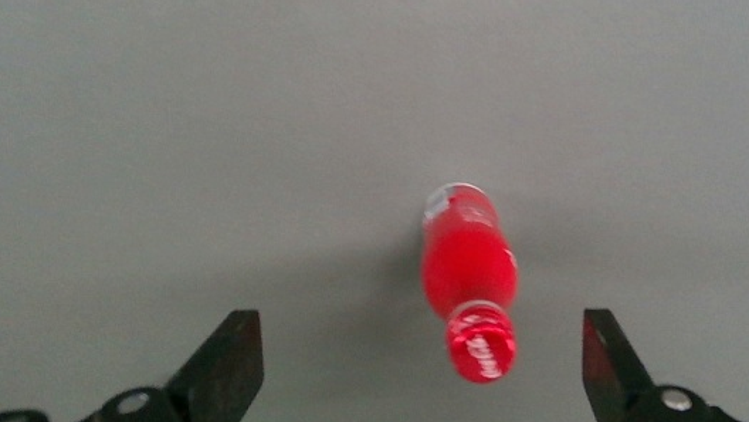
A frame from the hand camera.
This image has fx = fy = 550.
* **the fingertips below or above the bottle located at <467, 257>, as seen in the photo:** below
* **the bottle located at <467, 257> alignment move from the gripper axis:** right by 1.8 centimetres, then down by 2.6 centimetres
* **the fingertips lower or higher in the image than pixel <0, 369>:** higher
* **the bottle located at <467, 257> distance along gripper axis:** 12.0 centimetres
